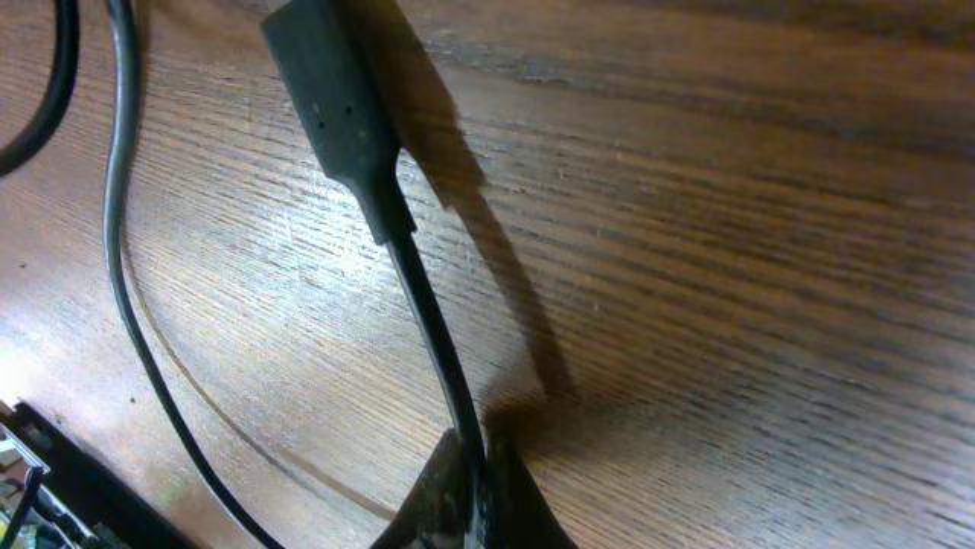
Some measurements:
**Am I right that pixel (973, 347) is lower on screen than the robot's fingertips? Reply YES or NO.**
NO

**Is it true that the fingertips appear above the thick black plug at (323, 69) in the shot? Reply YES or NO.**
NO

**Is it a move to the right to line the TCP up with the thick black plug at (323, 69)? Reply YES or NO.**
NO

